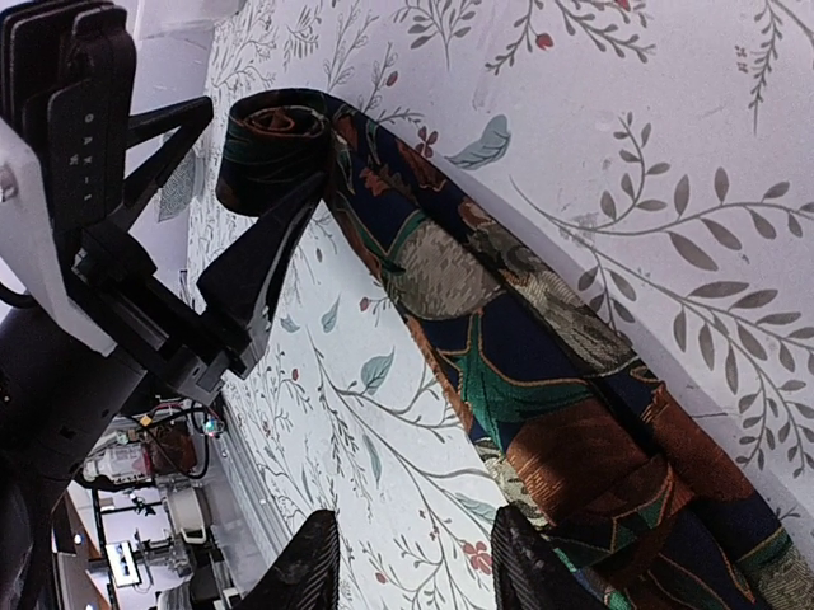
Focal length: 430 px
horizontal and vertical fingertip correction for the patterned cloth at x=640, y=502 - 4.8 centimetres to the right / 1.6 centimetres up
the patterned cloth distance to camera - 7.6 centimetres
